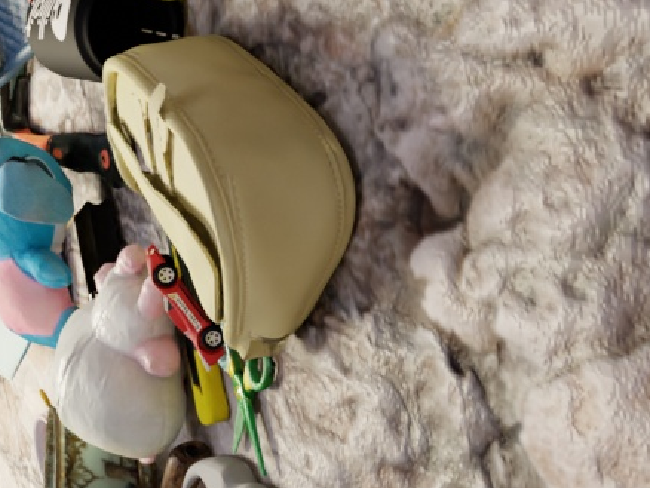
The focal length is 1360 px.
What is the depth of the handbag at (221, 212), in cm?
85.4
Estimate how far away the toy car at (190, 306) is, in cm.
93.6
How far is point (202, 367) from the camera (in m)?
1.003
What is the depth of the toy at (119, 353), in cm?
105.9
